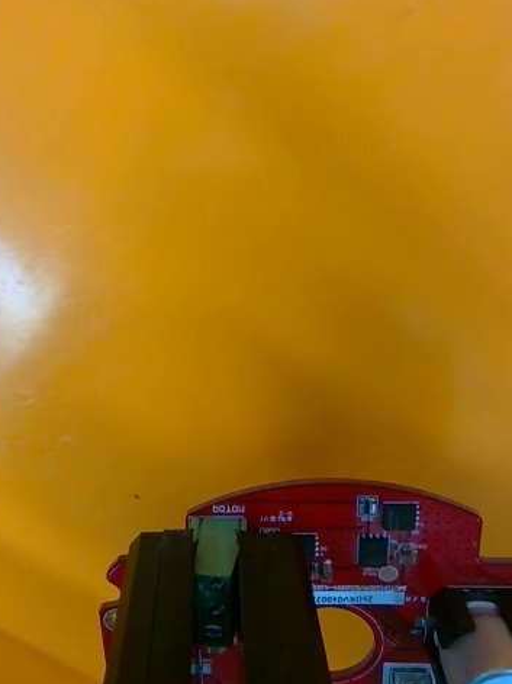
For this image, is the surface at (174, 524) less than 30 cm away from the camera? Yes.
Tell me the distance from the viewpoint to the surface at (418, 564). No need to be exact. 12 cm.
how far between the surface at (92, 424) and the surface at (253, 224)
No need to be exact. 7 cm.
